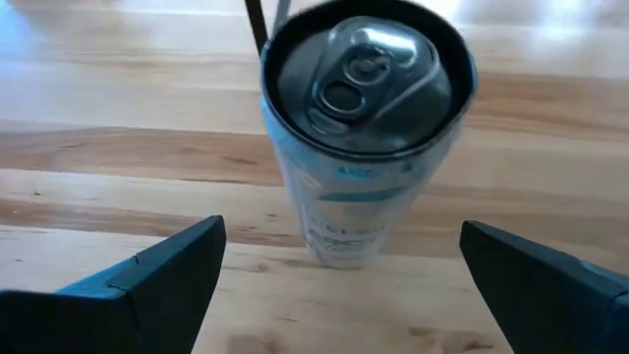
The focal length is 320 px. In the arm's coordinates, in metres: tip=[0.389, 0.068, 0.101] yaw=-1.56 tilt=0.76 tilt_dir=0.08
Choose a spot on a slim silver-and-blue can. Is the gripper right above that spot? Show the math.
Slim silver-and-blue can: at (363, 129)
Going straight down, the gripper lands at: (351, 230)
Offset right in the image ≈ 0.002 m
Offset up in the image ≈ 0.015 m
Image right, in the arm's axes = (cos(yaw), sin(yaw)) = (cos(-1.56), sin(-1.56)) = (0.011, -1.000)
Image up, in the arm's axes = (-sin(yaw), cos(yaw)) = (1.000, 0.011)
Move = offset right × image right + offset up × image up = 0.002 × (0.011, -1.000) + 0.015 × (1.000, 0.011) = (0.015, -0.002) m
New position = tip + move = (0.389, 0.068) + (0.015, -0.002) = (0.404, 0.066) m
Distance to move = √(0.015² + (-0.002)²) = 0.015 m
Lined up (within 0.02 m)? 0.015 < 0.02, so yes
